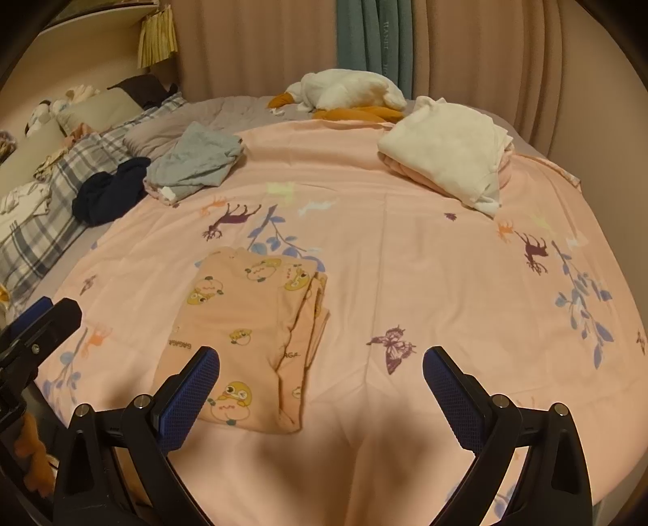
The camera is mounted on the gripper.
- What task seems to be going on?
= The robot seems to be folding or sorting clothes on a bed.
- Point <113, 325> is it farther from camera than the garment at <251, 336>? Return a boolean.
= true
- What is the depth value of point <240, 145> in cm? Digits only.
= 58.3
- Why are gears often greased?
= Grease reduces friction and wear between the gear teeth.
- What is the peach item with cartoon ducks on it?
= A folded piece of clothing
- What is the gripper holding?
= Nothing, as far as can be seen
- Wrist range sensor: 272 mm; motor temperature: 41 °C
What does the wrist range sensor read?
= The wrist range sensor reads 272 mm.
